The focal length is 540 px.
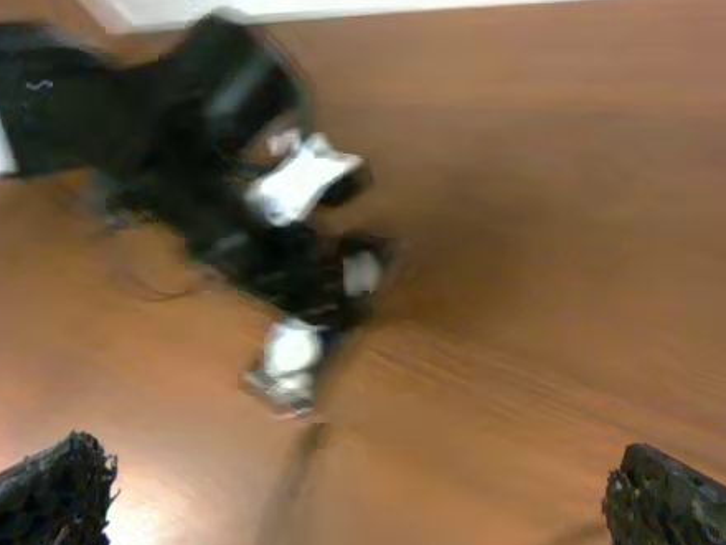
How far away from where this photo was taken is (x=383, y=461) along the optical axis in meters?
0.381

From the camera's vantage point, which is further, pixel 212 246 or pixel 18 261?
pixel 18 261

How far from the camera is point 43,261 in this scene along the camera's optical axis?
2.325ft

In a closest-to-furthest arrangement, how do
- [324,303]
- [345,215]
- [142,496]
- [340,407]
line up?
[324,303] < [340,407] < [142,496] < [345,215]

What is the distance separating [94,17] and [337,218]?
0.753m

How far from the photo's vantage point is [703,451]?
0.304 metres

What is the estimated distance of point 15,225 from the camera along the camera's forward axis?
796 millimetres

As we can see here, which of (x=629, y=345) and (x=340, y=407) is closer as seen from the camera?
(x=629, y=345)

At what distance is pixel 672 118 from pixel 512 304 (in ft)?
0.663

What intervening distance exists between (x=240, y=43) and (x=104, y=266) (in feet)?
1.436

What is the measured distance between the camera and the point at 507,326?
39.3 centimetres

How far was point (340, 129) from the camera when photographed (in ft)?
1.935

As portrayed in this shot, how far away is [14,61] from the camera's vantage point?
8.96 inches

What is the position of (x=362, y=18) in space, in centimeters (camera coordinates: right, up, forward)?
(-0.1, 32.7, 68.8)

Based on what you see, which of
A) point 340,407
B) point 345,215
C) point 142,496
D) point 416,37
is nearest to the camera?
point 340,407

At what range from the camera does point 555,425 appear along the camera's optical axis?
1.133 feet

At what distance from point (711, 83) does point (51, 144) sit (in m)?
0.470

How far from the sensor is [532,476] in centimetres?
33.6

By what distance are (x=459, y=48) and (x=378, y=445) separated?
1.391ft

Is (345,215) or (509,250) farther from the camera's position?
(345,215)

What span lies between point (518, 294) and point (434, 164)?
16.5 cm

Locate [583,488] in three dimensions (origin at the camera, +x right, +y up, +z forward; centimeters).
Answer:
(13.3, -13.0, 32.1)

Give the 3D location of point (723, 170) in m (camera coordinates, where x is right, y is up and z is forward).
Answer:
(0.262, 0.074, 0.384)
